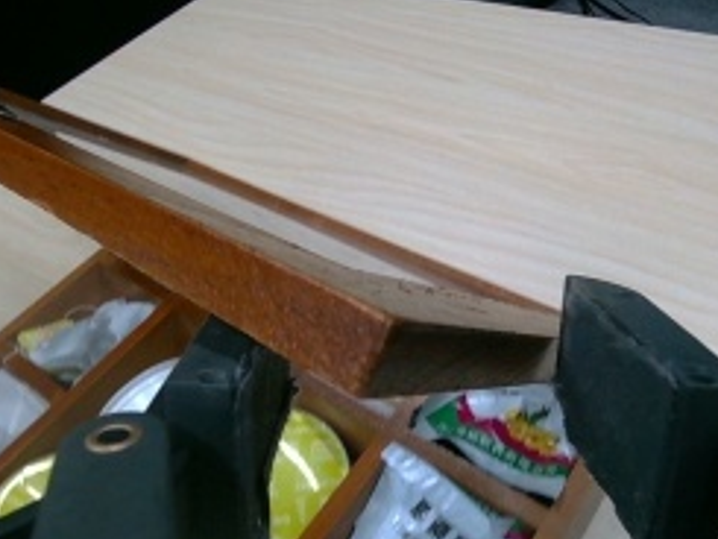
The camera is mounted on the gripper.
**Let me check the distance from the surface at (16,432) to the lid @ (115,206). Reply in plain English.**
Between the surface at (16,432) and the lid @ (115,206), the distance is 248 millimetres.

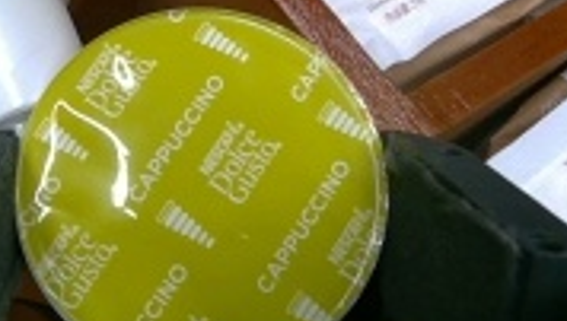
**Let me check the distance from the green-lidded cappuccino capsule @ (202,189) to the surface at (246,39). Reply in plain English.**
Between the green-lidded cappuccino capsule @ (202,189) and the surface at (246,39), the distance is 19 millimetres.

